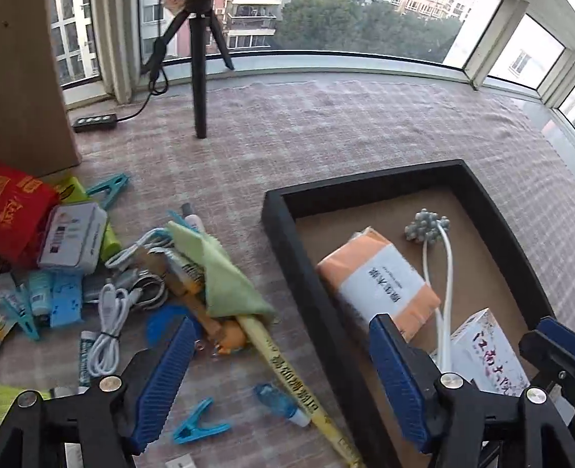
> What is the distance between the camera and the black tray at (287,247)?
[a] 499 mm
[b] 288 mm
b
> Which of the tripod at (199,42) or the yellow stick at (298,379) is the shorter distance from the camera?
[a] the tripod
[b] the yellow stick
b
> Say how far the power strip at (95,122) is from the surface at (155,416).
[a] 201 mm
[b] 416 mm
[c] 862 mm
b
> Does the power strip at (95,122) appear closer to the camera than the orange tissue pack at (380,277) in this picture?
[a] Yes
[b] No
b
